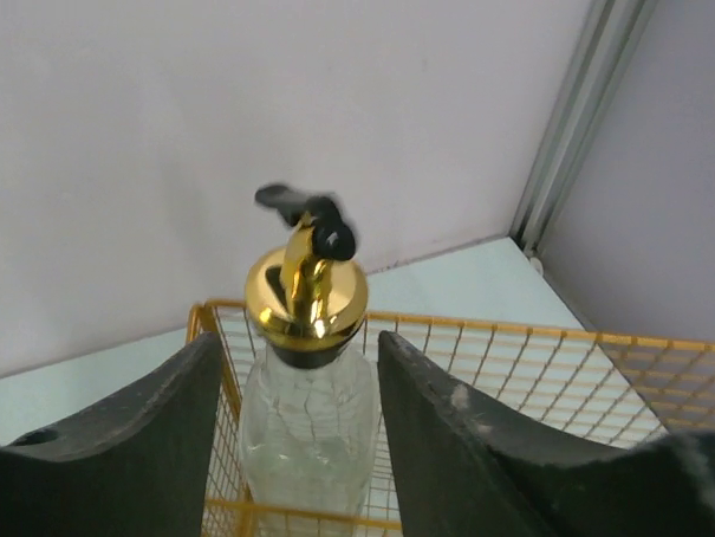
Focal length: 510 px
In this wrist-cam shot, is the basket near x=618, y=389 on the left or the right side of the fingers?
right
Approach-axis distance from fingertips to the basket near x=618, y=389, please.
12.9 centimeters
